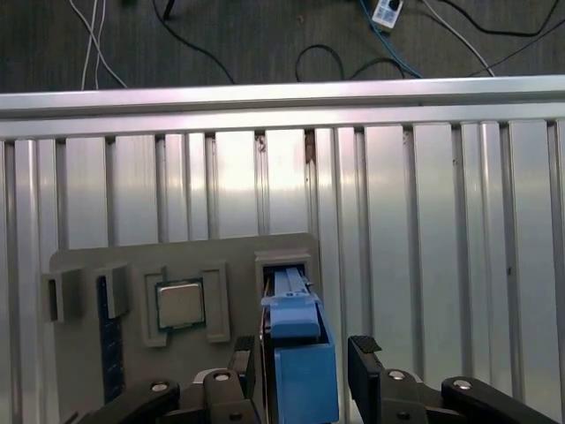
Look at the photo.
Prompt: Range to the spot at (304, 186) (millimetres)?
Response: 282 mm

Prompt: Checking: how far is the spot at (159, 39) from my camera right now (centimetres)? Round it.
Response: 113 cm

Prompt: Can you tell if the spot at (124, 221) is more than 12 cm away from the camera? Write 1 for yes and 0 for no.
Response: 1

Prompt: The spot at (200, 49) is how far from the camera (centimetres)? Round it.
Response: 113 cm

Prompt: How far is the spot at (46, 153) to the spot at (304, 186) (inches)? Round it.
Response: 8 in

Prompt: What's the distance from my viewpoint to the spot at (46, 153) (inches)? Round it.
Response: 11 in

